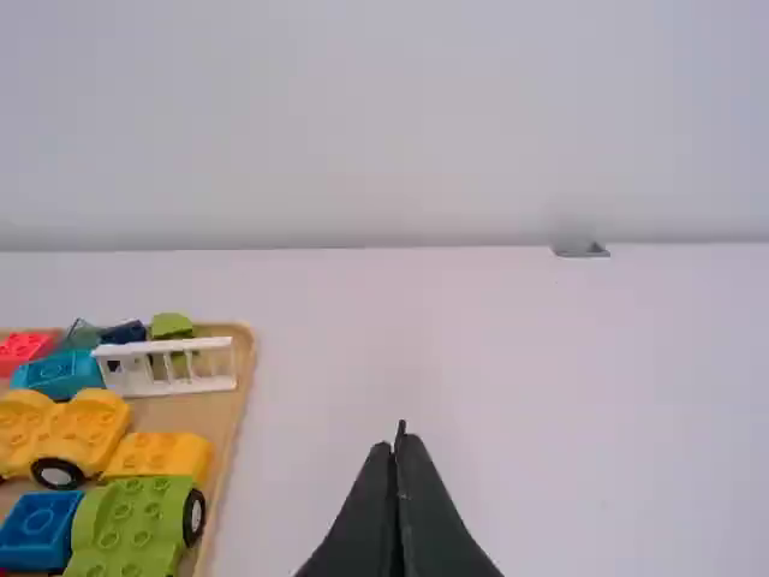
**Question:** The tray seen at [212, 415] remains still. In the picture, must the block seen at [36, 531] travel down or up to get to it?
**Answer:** up

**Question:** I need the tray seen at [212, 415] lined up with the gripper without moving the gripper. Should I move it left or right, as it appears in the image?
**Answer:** right

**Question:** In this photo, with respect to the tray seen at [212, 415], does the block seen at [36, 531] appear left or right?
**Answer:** left

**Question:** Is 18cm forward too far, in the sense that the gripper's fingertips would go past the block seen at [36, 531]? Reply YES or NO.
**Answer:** YES

